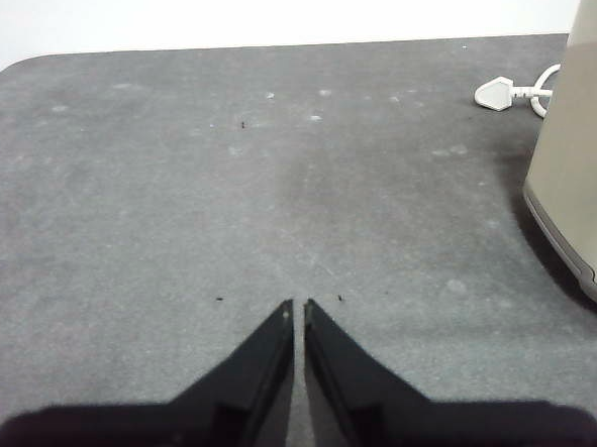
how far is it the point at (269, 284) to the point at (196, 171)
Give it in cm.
about 16.2 cm
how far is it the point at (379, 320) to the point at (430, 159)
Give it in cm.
about 19.8 cm
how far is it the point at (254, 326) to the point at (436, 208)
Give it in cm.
about 17.3 cm
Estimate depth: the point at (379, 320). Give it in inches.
about 10.4 in
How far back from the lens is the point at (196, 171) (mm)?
about 407 mm
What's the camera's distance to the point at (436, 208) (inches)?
about 13.8 in
